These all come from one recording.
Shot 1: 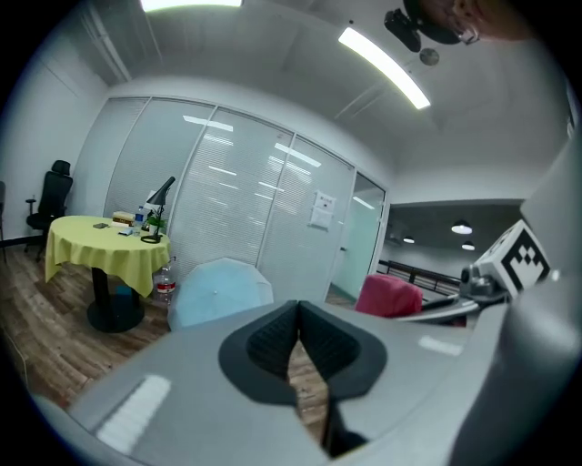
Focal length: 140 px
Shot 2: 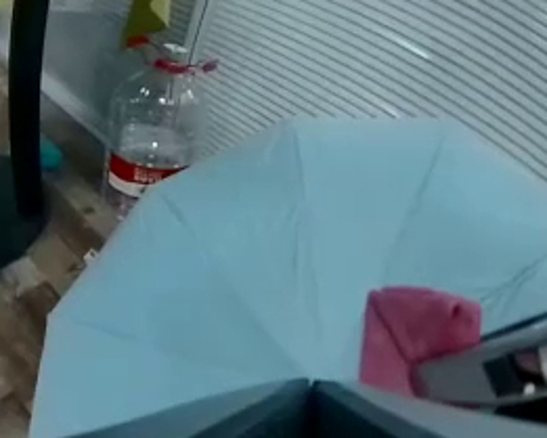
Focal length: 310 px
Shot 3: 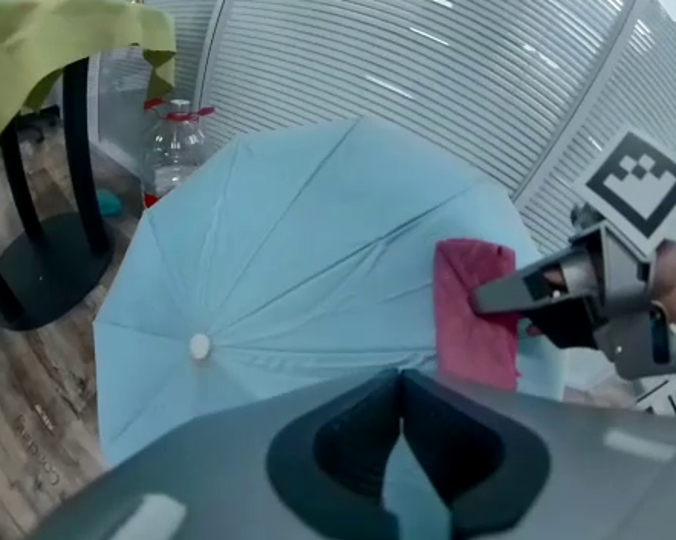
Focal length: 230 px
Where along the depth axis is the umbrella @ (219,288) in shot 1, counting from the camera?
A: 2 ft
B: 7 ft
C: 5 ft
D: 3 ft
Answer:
D
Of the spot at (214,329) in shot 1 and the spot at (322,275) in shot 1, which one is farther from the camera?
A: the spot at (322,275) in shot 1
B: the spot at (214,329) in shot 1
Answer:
A
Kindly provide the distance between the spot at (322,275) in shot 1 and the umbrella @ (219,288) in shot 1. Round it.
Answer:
5 ft
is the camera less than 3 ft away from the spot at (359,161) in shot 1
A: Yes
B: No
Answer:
B
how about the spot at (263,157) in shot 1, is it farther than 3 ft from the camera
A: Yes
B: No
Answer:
A
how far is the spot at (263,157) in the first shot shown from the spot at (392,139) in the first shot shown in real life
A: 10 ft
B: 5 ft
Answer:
A
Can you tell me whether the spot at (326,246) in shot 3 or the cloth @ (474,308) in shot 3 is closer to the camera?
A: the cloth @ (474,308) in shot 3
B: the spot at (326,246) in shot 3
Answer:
A
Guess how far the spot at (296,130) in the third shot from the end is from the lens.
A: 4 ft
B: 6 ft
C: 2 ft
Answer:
B
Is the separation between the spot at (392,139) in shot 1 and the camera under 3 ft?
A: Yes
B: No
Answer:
B
